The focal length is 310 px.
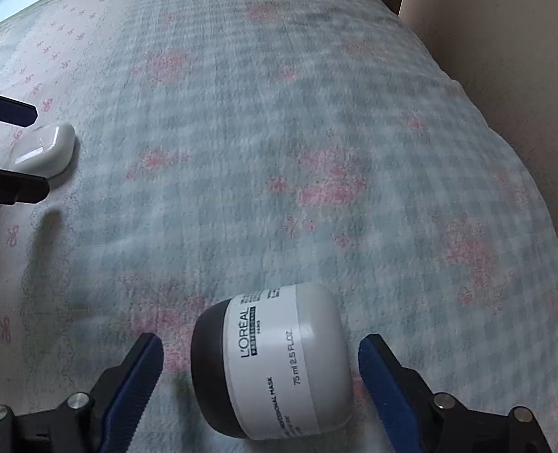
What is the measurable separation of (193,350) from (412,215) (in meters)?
0.132

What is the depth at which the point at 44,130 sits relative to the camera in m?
0.156

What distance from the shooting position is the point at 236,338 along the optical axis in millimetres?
85

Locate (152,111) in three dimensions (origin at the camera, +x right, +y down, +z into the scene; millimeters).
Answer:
(-83, -80, 182)

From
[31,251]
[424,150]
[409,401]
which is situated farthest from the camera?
[424,150]

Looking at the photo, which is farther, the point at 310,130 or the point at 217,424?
the point at 310,130

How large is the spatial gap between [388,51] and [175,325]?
11.24 inches

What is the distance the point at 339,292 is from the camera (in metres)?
0.138

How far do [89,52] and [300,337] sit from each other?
1.023ft

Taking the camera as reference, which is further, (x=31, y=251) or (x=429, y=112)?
(x=429, y=112)

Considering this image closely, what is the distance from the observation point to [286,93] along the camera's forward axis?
19.2cm

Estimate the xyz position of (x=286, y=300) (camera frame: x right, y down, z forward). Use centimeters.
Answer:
(0.3, 2.3, 9.3)

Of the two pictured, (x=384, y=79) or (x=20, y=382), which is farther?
(x=384, y=79)

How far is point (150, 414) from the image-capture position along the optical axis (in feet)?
0.364

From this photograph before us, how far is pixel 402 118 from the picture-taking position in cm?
19.3

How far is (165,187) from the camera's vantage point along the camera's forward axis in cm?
15.8

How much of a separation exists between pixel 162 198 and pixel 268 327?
0.336 feet

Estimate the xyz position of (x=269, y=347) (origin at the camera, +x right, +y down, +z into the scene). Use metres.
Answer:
(-0.002, 0.034, 0.081)

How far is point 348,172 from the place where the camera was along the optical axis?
0.166 meters

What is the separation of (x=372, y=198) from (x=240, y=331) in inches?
4.24

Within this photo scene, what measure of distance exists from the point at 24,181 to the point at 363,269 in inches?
7.50

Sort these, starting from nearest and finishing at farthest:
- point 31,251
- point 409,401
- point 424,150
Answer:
point 409,401
point 31,251
point 424,150

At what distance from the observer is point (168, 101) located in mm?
186
